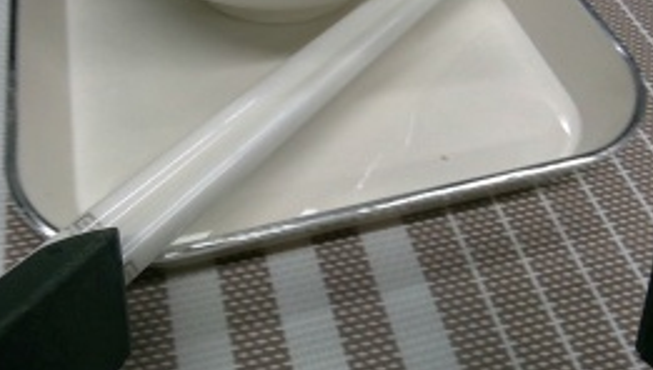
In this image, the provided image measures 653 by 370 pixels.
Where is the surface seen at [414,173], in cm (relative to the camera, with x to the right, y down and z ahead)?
(2.2, -0.3, 13.8)

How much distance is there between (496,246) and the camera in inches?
5.08

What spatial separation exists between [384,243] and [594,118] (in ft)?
0.224

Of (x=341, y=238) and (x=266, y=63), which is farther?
(x=266, y=63)

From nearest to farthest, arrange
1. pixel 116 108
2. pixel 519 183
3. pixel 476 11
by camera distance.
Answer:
pixel 519 183, pixel 116 108, pixel 476 11

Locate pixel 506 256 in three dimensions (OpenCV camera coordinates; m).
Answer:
(0.043, 0.017, 0.128)

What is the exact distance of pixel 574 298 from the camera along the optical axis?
122 mm

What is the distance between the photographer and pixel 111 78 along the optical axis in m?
0.152

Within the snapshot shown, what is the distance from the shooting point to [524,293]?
122mm

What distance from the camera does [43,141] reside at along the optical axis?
126 millimetres

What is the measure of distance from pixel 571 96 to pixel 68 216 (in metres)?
0.135

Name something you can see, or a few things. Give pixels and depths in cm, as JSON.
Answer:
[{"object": "plate", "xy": [506, 101], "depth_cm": 15.4}, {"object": "chopsticks", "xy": [306, 101], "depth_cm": 13.0}]

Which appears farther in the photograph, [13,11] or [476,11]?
[476,11]

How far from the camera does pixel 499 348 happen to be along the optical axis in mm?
115

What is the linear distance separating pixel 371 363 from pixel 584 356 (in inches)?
1.83

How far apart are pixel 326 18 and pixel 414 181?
59 millimetres

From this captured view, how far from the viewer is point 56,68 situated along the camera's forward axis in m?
0.148

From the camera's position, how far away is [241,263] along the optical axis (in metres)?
0.124
